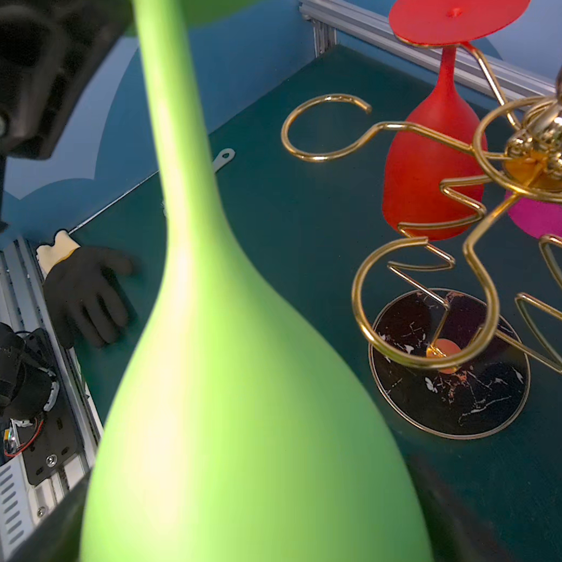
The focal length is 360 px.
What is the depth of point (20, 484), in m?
0.450
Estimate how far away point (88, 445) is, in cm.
45.6
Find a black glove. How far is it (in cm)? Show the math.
Pixel: (79, 288)
Endpoints: (85, 337), (90, 246)
Size in the image = √((90 - 85)² + (337 - 246)²) = 91 px
True size ≈ 14.1 cm
Depth = focal length · true size / size in the image = 360 · 14.1 / 91 = 55.8 cm
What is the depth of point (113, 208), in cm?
67.3
